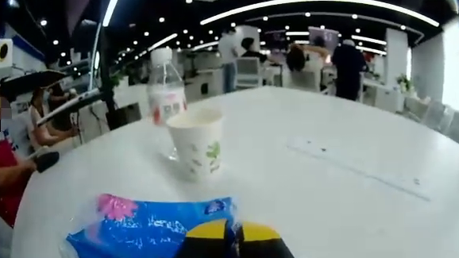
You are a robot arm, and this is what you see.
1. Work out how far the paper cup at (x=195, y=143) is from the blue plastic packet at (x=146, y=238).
11.0 cm
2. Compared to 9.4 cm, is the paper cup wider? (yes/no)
No
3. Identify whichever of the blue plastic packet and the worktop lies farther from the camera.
The worktop
